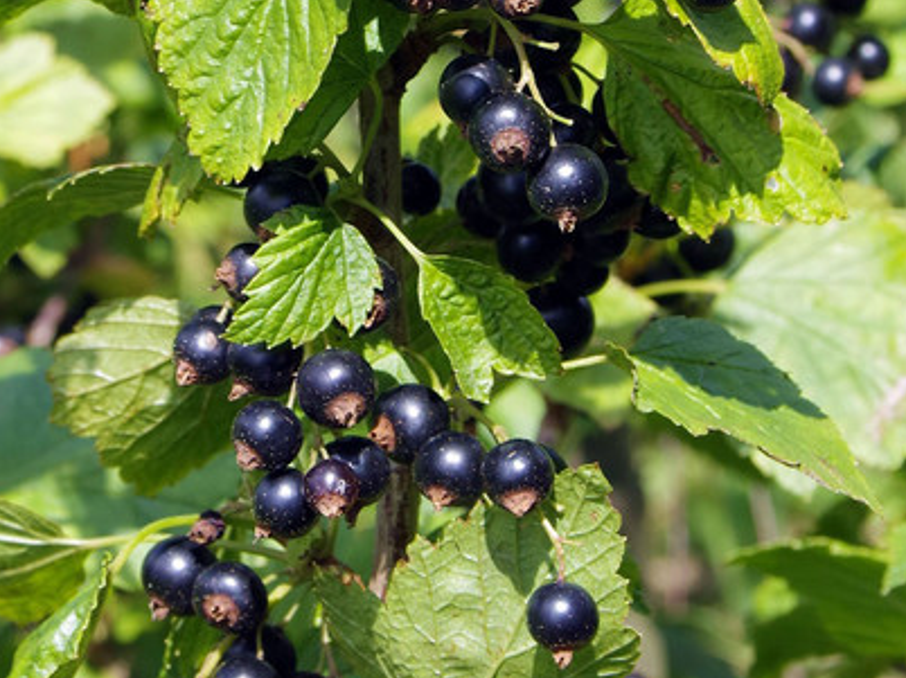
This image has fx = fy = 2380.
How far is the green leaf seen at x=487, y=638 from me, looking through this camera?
The depth is 0.332 meters.
